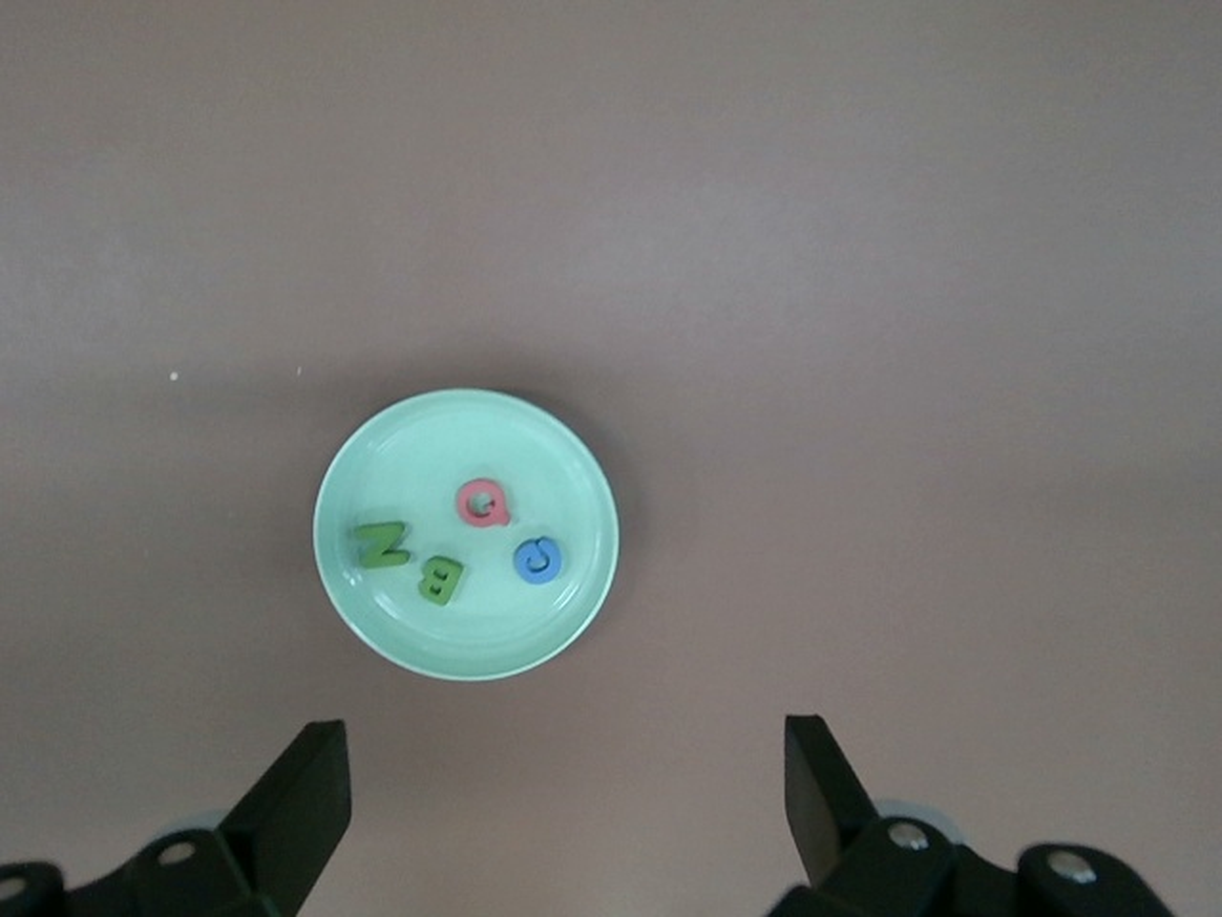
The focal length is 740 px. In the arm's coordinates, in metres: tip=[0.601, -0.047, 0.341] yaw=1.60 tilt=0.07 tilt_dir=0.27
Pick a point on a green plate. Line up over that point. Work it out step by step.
Green plate: at (468, 526)
Spot straight below the gripper: (586, 464)
Offset right in the picture ≈ -0.080 m
Offset up in the picture ≈ -0.044 m
Picture right, in the arm's axes = (cos(yaw), sin(yaw)) = (cos(1.60), sin(1.60)) = (-0.029, 1.000)
Picture up, in the arm's axes = (-sin(yaw), cos(yaw)) = (-1.000, -0.029)
Move = offset right × picture right + offset up × picture up = -0.080 × (-0.029, 1.000) + (-0.044) × (-1.000, -0.029) = (0.046, -0.079) m
Goal = tip + move = (0.601, -0.047) + (0.046, -0.079) = (0.647, -0.126) m
Distance to move = √(0.046² + (-0.079)²) = 0.091 m
Lined up before moving (within 0.02 m)? 0.091 ≥ 0.02, so no
